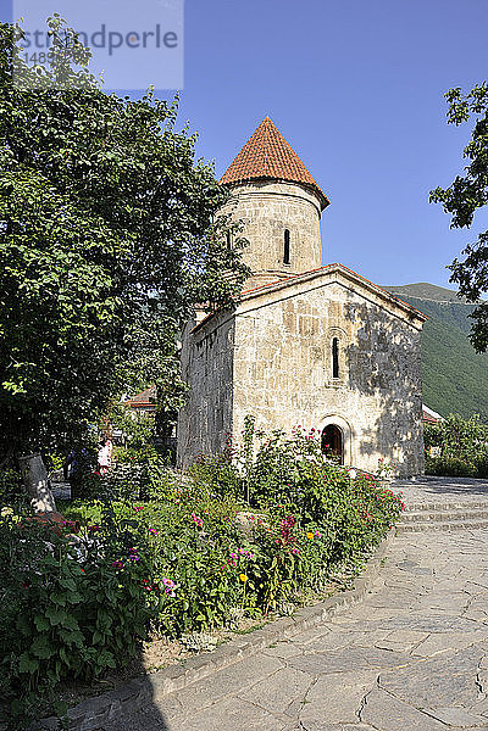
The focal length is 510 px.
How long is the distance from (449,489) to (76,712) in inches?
564

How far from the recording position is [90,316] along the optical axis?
8.88m

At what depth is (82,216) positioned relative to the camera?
8164mm

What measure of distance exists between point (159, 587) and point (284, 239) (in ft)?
62.7

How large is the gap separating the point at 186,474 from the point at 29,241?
22.3ft

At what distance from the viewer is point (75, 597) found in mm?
3316

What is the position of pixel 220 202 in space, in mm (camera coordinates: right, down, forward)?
(-524, -3590, 11336)

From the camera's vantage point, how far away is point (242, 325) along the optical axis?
15586 mm

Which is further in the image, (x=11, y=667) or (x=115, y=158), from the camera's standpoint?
(x=115, y=158)

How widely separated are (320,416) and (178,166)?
9139mm

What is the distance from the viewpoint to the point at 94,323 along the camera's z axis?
9375 millimetres

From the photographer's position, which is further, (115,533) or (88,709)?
(115,533)

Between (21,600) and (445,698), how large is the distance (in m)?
3.07

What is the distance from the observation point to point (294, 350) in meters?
16.2

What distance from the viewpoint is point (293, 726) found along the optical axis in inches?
132

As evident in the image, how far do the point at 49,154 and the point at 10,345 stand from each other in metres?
3.56

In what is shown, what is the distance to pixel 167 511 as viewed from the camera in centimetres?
560

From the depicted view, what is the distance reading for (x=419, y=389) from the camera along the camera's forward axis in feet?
60.2

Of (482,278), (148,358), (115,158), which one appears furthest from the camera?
(482,278)

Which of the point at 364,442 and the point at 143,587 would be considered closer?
the point at 143,587

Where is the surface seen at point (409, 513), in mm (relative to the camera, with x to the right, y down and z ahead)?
(3686, 3305, 11469)

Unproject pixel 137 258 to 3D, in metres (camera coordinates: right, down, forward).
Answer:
(-2.19, -2.19, 10.53)

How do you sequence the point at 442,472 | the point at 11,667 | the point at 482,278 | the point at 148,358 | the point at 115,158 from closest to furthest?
the point at 11,667 → the point at 115,158 → the point at 148,358 → the point at 482,278 → the point at 442,472
